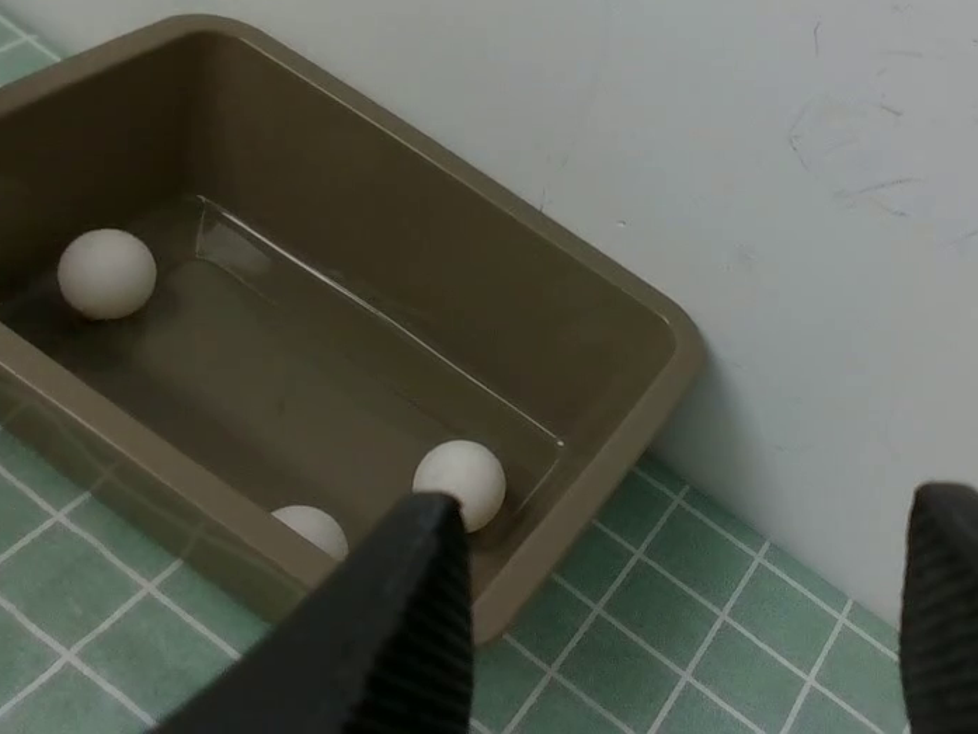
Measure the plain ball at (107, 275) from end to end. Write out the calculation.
Physical size ≈ 4.2 cm
Opposite edges: (107, 229), (107, 319)
Size in the image = 319 − 229 = 90 px
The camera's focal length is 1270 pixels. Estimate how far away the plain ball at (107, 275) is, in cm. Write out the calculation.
Distance = focal length × physical size / size in the image = 1270 × 4.2 / 90 = 59.3 cm
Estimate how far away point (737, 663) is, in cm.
58.0
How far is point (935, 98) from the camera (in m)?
0.50
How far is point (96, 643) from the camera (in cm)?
47.6
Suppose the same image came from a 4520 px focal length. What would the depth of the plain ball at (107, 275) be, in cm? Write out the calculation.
Distance = focal length × physical size / size in the image = 4520 × 4.2 / 90 = 210.9 cm
